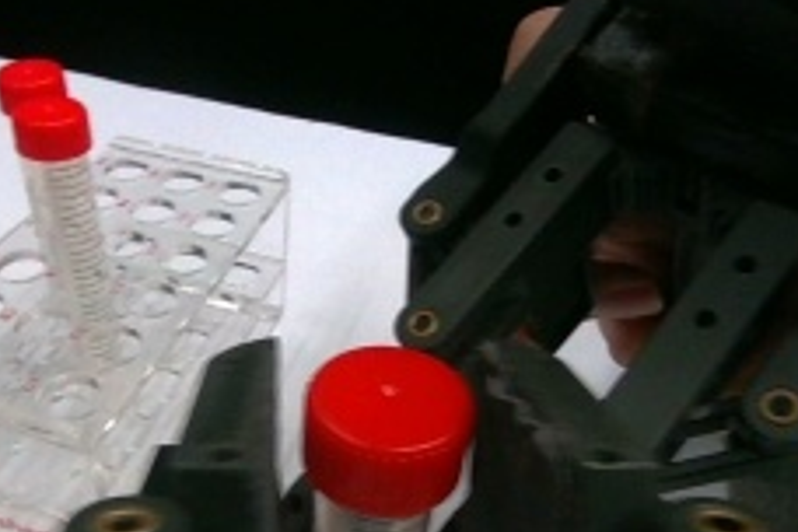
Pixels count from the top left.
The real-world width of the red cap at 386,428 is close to 1.8 centimetres.
